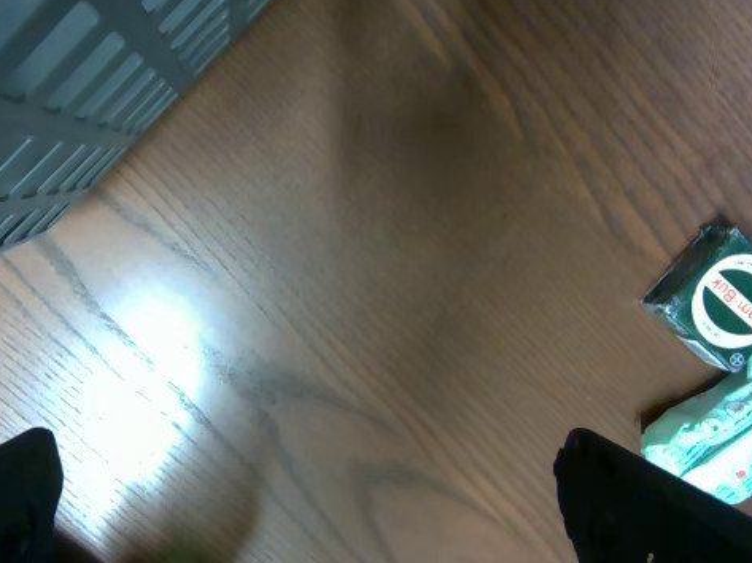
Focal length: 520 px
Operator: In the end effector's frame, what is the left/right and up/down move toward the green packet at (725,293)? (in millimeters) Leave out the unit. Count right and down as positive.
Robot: 245, 67
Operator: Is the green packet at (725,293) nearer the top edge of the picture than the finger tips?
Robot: yes
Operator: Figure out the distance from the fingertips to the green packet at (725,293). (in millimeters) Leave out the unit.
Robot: 319
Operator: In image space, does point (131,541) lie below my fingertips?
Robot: yes
